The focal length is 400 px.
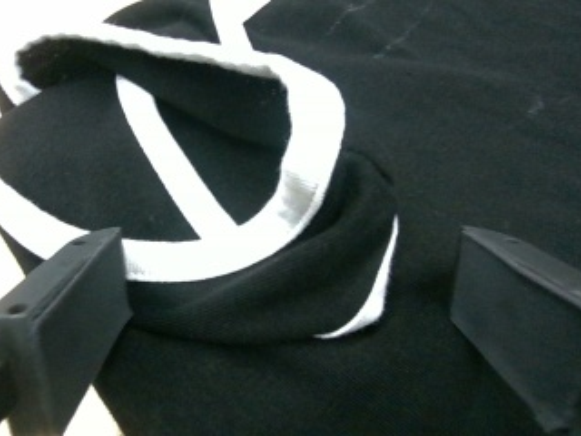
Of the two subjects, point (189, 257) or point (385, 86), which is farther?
point (385, 86)

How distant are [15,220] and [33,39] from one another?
66 millimetres

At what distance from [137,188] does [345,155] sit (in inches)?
2.45

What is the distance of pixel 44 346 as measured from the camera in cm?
5.7

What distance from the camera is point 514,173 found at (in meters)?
0.12

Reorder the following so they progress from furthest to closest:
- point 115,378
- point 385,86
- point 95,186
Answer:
point 385,86 > point 95,186 > point 115,378

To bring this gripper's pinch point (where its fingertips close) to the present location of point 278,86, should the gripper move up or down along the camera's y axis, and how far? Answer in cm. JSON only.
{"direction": "up", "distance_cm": 4.6}

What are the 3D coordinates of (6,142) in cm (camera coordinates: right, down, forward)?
(-9.1, -2.4, 11.8)

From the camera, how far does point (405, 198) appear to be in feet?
0.37

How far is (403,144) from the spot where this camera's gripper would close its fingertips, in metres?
0.05

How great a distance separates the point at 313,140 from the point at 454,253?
0.05m

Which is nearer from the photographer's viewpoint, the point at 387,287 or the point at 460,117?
the point at 387,287

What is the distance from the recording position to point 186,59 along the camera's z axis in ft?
0.40

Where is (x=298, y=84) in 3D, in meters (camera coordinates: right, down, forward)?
(0.002, -0.036, 0.106)

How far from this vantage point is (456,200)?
0.372 ft

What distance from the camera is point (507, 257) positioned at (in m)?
0.08

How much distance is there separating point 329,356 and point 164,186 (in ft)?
0.21

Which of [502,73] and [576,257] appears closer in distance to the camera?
[576,257]

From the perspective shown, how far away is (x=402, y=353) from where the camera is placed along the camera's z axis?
9.2cm

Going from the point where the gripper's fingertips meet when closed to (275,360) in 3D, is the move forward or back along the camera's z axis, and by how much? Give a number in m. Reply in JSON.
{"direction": "back", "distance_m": 0.024}

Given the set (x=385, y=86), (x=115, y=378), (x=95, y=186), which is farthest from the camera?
(x=385, y=86)

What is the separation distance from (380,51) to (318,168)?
9.0cm

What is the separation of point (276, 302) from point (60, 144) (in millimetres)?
86

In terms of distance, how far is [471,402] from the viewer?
3.53 inches

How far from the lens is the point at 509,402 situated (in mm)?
88

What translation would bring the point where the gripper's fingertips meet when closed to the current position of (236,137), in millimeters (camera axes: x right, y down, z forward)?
(-17, -33, 10)

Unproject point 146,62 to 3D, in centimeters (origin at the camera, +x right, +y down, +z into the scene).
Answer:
(-4.9, -5.3, 13.0)
